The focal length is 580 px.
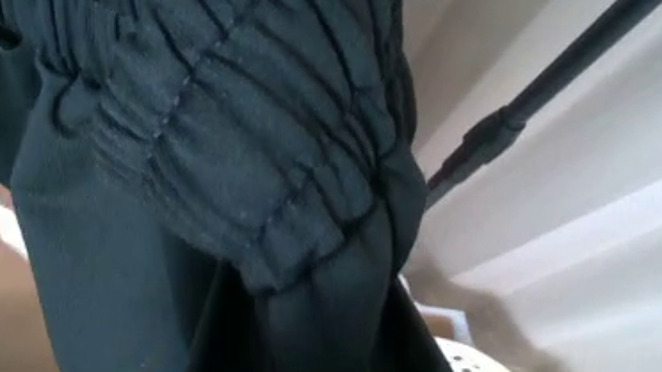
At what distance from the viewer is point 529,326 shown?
3.775 feet

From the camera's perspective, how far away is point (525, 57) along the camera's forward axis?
745 mm

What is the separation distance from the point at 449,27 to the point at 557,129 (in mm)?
205

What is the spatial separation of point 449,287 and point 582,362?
0.276m

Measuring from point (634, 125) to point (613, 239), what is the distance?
205mm

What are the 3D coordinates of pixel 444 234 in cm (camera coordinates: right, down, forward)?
(21.7, 9.7, 116.5)

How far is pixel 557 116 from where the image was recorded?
0.832m

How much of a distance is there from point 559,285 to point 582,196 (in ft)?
0.756

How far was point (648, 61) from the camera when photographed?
2.308 ft

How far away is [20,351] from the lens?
3.415 feet

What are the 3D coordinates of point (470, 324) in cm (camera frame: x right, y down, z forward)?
(29.8, 30.3, 127.3)

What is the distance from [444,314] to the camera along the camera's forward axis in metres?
1.317

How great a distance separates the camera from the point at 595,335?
1.039 meters

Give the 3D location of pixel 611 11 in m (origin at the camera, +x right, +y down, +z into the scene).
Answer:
(0.169, -0.106, 0.386)

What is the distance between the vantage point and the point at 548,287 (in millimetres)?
1045

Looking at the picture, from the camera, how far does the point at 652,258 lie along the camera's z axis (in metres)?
0.861
